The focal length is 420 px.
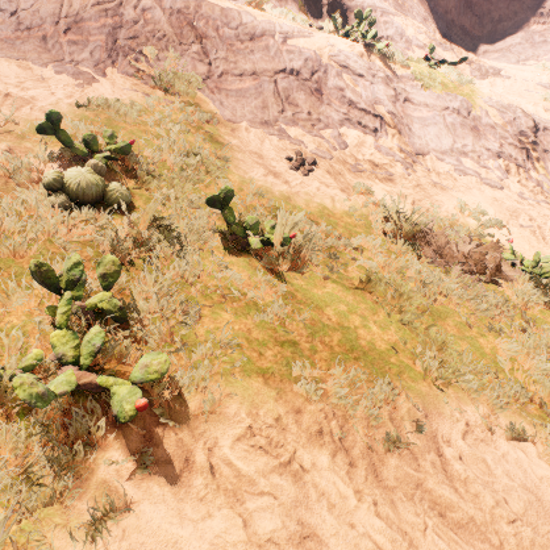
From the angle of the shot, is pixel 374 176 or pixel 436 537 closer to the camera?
pixel 436 537

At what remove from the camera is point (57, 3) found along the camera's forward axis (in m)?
5.56

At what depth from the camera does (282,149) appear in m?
5.49

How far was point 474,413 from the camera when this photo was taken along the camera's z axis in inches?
107

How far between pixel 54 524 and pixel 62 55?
19.3 feet

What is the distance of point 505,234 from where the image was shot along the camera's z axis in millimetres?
5896

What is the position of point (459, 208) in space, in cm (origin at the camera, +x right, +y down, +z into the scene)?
(249, -90, 595)

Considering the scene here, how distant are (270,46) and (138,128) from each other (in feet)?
8.99

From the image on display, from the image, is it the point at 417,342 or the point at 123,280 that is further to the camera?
the point at 417,342

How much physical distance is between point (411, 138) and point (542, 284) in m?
2.91

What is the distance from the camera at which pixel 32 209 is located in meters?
2.98

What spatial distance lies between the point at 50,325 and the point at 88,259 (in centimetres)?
73

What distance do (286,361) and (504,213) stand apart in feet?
17.1

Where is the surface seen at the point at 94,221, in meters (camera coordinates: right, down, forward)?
(-1.40, -0.41, 3.13)

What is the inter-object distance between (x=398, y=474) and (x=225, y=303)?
4.70 ft

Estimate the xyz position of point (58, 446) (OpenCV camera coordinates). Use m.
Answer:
(-0.84, 0.66, 1.56)

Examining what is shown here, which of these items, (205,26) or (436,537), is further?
(205,26)

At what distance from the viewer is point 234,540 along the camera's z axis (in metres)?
1.57

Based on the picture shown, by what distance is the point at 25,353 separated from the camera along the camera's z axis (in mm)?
1950

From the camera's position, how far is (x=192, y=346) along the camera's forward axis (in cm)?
239

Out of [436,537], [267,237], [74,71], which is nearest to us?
[436,537]

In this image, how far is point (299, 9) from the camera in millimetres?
8508

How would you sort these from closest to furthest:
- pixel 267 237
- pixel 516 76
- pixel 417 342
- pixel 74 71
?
pixel 417 342, pixel 267 237, pixel 74 71, pixel 516 76
